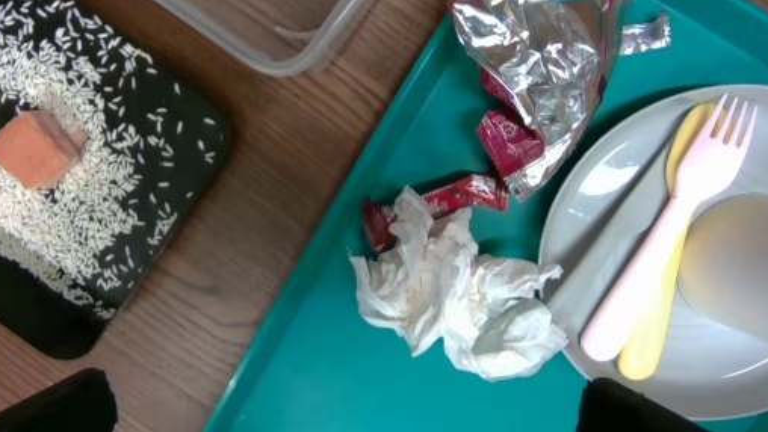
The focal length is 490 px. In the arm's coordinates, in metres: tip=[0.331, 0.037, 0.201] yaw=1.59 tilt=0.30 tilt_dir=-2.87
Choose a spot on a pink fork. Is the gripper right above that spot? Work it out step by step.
Pink fork: at (714, 159)
Spot straight below the gripper: (371, 229)
Error right in the image ~ 0.176 m
Error up in the image ~ 0.042 m
Image right, in the arm's axes = (cos(yaw), sin(yaw)) = (cos(1.59), sin(1.59)) = (-0.019, 1.000)
Image up, in the arm's axes = (-sin(yaw), cos(yaw)) = (-1.000, -0.019)
Move = error right * image right + error up * image up = 0.176 * (-0.019, 1.000) + 0.042 * (-1.000, -0.019) = (-0.045, 0.175) m
New position = tip + move = (0.331, 0.037) + (-0.045, 0.175) = (0.286, 0.212) m
Length of the move = sqrt((-0.045)**2 + 0.175**2) = 0.181 m
Lined up (within 0.02 m)? 0.181 >= 0.02, so no
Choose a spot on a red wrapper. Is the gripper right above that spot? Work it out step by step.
Red wrapper: at (513, 144)
Spot straight below the gripper: (371, 229)
Error right in the image ~ 0.071 m
Error up in the image ~ 0.049 m
Image right, in the arm's axes = (cos(yaw), sin(yaw)) = (cos(1.59), sin(1.59)) = (-0.019, 1.000)
Image up, in the arm's axes = (-sin(yaw), cos(yaw)) = (-1.000, -0.019)
Move = error right * image right + error up * image up = 0.071 * (-0.019, 1.000) + 0.049 * (-1.000, -0.019) = (-0.050, 0.070) m
New position = tip + move = (0.331, 0.037) + (-0.050, 0.070) = (0.281, 0.107) m
Length of the move = sqrt((-0.050)**2 + 0.070**2) = 0.086 m
Lined up (within 0.02 m)? 0.086 >= 0.02, so no
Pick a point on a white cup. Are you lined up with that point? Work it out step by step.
White cup: at (755, 268)
Spot straight below the gripper: (371, 229)
Error right in the image ~ 0.182 m
Error up in the image ~ -0.007 m
Image right, in the arm's axes = (cos(yaw), sin(yaw)) = (cos(1.59), sin(1.59)) = (-0.019, 1.000)
Image up, in the arm's axes = (-sin(yaw), cos(yaw)) = (-1.000, -0.019)
Move = error right * image right + error up * image up = 0.182 * (-0.019, 1.000) + (-0.007) * (-1.000, -0.019) = (0.004, 0.182) m
New position = tip + move = (0.331, 0.037) + (0.004, 0.182) = (0.335, 0.219) m
Length of the move = sqrt(0.004**2 + 0.182**2) = 0.182 m
Lined up (within 0.02 m)? 0.182 >= 0.02, so no
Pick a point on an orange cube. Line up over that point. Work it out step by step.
Orange cube: at (32, 147)
Spot straight below the gripper: (371, 229)
Error right in the image ~ -0.197 m
Error up in the image ~ 0.045 m
Image right, in the arm's axes = (cos(yaw), sin(yaw)) = (cos(1.59), sin(1.59)) = (-0.019, 1.000)
Image up, in the arm's axes = (-sin(yaw), cos(yaw)) = (-1.000, -0.019)
Move = error right * image right + error up * image up = -0.197 * (-0.019, 1.000) + 0.045 * (-1.000, -0.019) = (-0.041, -0.198) m
New position = tip + move = (0.331, 0.037) + (-0.041, -0.198) = (0.290, -0.161) m
Length of the move = sqrt((-0.041)**2 + (-0.198)**2) = 0.202 m
Lined up before the move (within 0.02 m)? 0.202 >= 0.02, so no
